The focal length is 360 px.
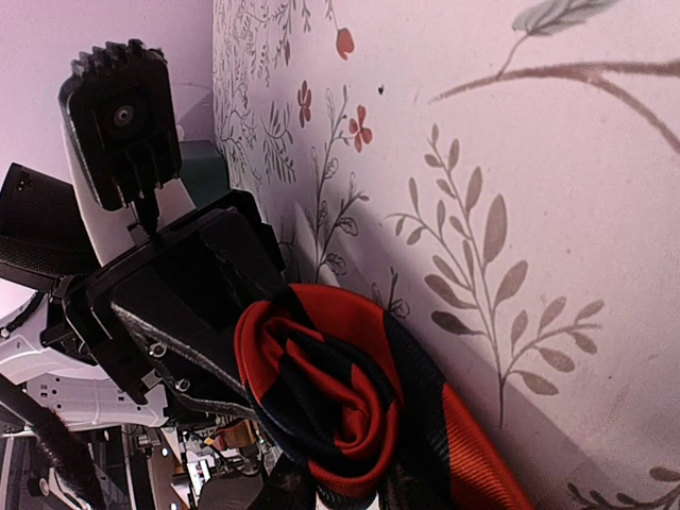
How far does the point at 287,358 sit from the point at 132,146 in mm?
84

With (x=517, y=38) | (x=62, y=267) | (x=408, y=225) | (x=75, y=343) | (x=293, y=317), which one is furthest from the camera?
(x=75, y=343)

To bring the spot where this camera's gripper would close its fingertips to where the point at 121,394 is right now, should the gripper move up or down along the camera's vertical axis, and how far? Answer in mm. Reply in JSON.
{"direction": "down", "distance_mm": 132}

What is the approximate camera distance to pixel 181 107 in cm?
49.2

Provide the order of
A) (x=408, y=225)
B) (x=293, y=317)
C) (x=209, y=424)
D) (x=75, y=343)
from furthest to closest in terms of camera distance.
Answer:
1. (x=209, y=424)
2. (x=75, y=343)
3. (x=293, y=317)
4. (x=408, y=225)

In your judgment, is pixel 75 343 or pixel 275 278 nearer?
pixel 275 278

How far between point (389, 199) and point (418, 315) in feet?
0.090

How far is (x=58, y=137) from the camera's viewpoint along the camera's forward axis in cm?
42.1

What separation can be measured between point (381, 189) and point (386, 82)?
2.6 cm

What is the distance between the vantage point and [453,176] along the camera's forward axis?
0.062 metres

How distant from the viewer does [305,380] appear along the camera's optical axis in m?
0.084

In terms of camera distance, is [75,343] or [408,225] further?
[75,343]

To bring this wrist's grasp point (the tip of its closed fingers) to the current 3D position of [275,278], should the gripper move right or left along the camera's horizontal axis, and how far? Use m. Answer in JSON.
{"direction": "left", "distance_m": 0.024}

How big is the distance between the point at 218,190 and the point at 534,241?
36.1 centimetres

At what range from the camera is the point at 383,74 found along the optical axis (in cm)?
7.6

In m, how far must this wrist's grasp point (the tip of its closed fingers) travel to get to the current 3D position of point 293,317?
0.038

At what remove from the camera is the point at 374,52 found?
3.04 inches

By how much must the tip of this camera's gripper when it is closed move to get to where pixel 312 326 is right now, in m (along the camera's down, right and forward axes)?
(-0.032, -0.009, 0.005)

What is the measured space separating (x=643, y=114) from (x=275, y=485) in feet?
0.282

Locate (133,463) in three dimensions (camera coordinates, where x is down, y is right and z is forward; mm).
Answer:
(591, -583, 780)

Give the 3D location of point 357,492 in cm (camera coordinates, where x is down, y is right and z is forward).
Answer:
(5.0, 0.3, 6.4)

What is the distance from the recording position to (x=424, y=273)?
0.076 metres

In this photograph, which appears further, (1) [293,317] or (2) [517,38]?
(1) [293,317]

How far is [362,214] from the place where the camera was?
98 mm

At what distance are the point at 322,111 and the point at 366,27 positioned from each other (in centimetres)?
3.8

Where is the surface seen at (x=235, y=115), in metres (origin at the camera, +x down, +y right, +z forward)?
(-0.114, -0.089, 0.279)

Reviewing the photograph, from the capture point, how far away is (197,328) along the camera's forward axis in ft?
0.339
